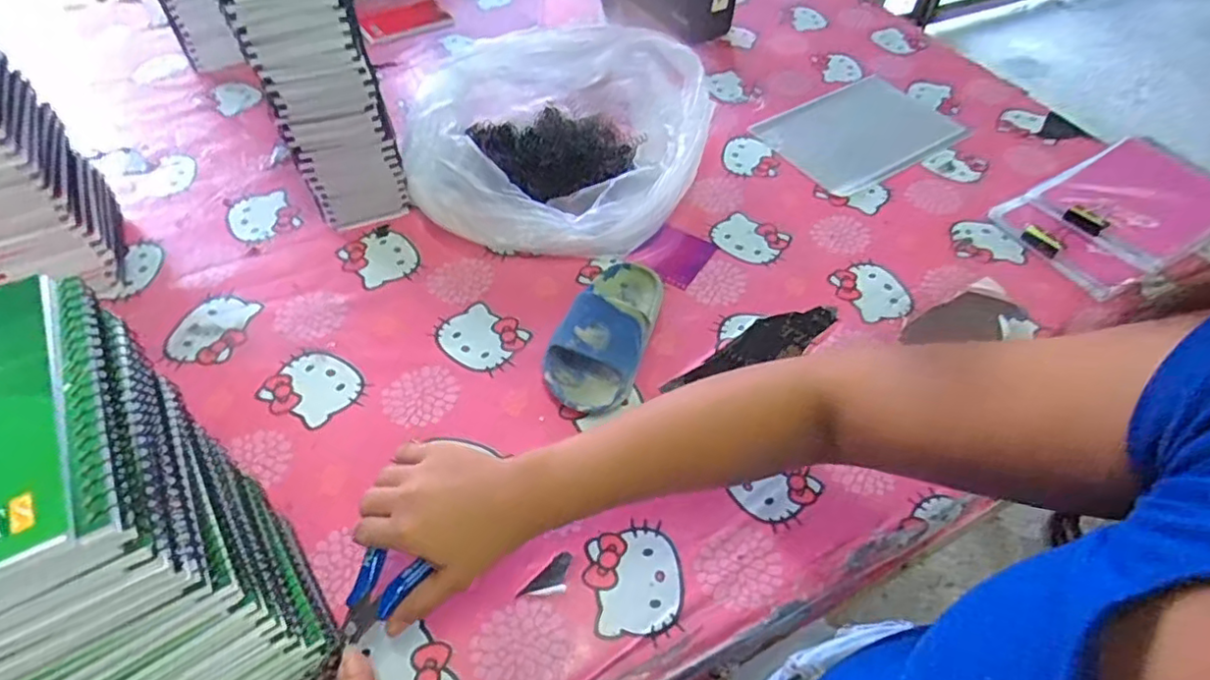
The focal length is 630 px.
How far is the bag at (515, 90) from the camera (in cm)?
71.0
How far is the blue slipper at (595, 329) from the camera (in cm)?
58.8
